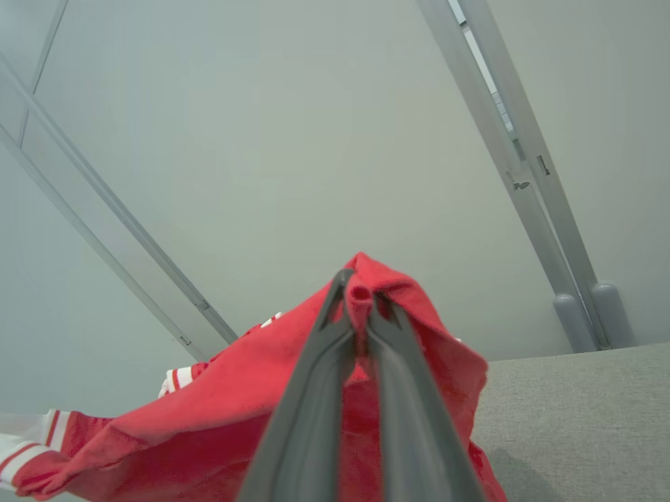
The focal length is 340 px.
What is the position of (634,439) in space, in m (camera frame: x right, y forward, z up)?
(0.238, 0.256, -0.151)

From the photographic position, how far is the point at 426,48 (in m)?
0.509

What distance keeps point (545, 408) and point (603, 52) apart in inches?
17.73

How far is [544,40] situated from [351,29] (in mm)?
283

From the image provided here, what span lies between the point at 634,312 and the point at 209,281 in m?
1.025

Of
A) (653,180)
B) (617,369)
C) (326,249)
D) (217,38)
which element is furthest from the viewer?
(326,249)

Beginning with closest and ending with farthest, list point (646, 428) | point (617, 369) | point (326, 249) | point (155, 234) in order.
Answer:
point (646, 428)
point (617, 369)
point (326, 249)
point (155, 234)

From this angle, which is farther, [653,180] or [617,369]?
[653,180]

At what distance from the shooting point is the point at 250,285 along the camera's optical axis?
98.7 cm

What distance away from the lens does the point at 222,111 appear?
0.719 m

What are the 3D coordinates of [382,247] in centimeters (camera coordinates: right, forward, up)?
(10.2, 73.0, 0.9)

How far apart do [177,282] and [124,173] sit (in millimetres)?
349

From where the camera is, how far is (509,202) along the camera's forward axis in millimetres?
572

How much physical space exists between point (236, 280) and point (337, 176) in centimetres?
48.4

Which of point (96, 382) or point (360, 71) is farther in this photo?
point (96, 382)

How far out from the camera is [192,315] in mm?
1148

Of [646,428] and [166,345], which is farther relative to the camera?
[166,345]

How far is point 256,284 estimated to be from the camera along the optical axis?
38.34 inches

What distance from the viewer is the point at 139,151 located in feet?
2.877

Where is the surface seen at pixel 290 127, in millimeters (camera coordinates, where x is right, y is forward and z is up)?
(-86, 675, 243)

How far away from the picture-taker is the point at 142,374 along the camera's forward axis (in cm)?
97.3

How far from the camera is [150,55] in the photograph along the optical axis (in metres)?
0.714

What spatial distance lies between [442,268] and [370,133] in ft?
0.994
